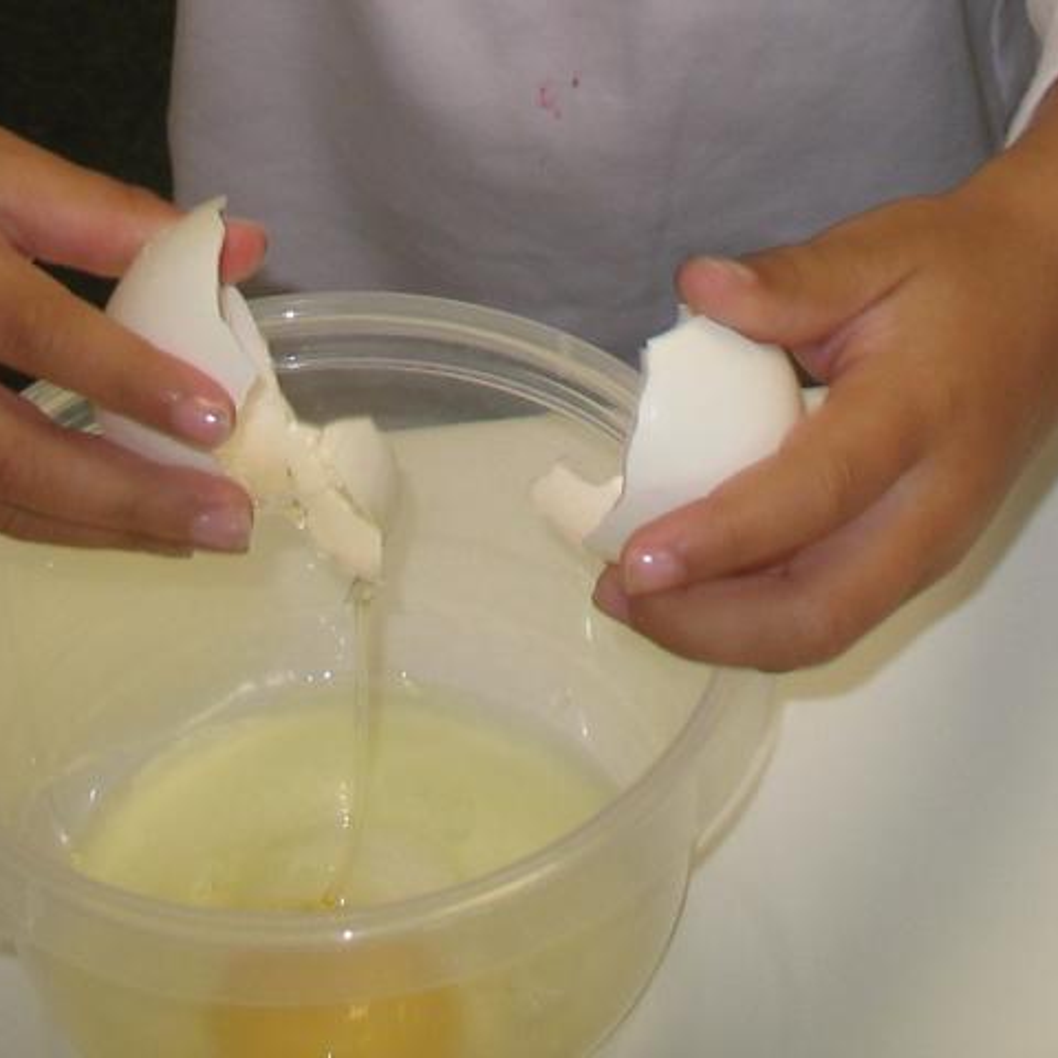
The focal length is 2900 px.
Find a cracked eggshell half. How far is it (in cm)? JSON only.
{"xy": [267, 424], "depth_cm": 44.5}
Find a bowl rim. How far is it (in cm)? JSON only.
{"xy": [272, 920], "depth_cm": 42.7}
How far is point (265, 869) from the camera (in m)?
0.51
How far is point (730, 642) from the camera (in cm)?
45.3
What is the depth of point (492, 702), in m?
0.54
